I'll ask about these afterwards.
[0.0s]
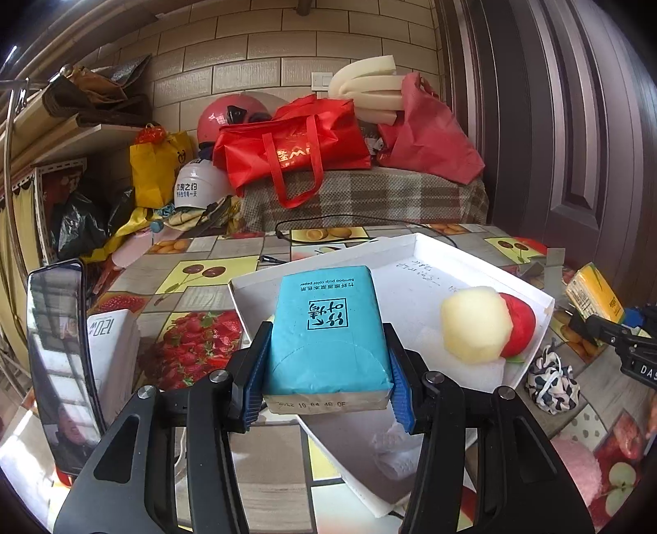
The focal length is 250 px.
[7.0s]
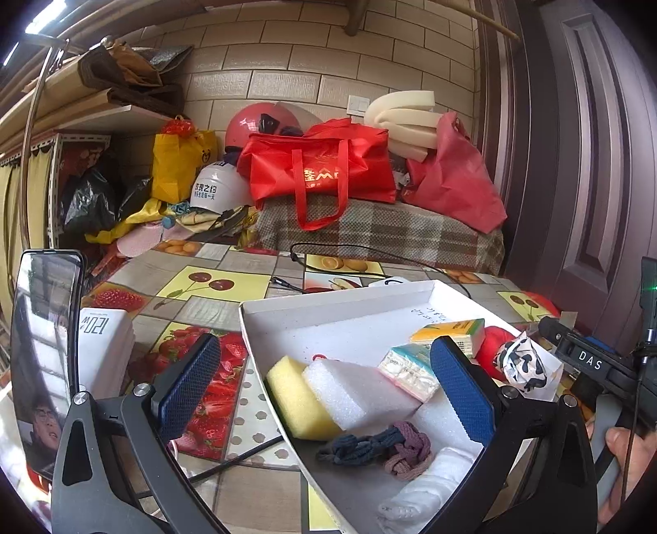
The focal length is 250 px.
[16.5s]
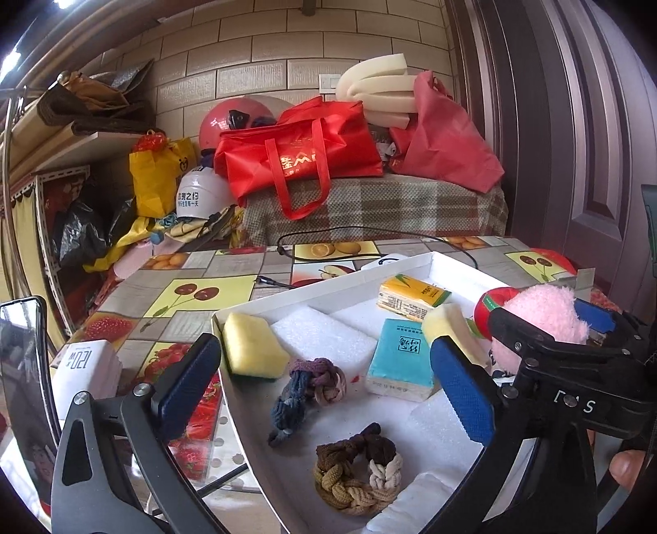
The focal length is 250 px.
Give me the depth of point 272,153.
Approx. 53.2 centimeters
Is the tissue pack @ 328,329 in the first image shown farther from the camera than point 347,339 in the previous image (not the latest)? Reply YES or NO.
NO
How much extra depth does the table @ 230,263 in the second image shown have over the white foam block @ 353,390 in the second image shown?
Approx. 30.1 centimeters
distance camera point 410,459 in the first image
Approx. 10.0 centimeters
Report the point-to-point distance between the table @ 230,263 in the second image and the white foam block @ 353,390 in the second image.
Approx. 36.7 centimeters
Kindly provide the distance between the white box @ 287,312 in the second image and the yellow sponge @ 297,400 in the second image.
Approx. 12.9 centimeters
